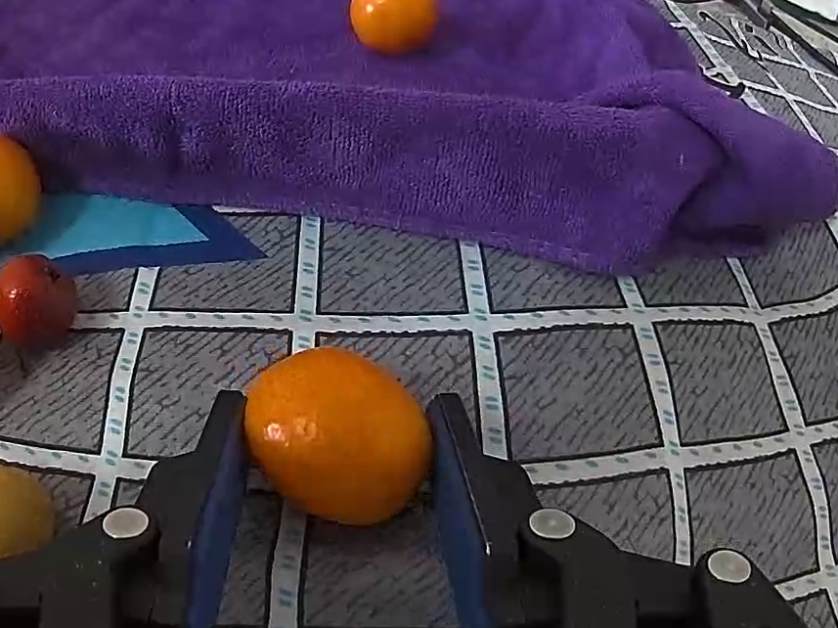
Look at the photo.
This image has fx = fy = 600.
If paper is unrolled rightward across the image from beyond both, which of the small red fruit seen at (30, 293) or the small orange seen at (334, 426) vanishes under it second? Answer: the small orange
If you listed the objects in the order a Hebrew reader scans a line, which comes last, the small orange seen at (334, 426) or the small red fruit seen at (30, 293)? Answer: the small red fruit
Which is safer from a crop that removes the top part of the photo, the small orange seen at (334, 426) or the small red fruit seen at (30, 293)? Answer: the small orange
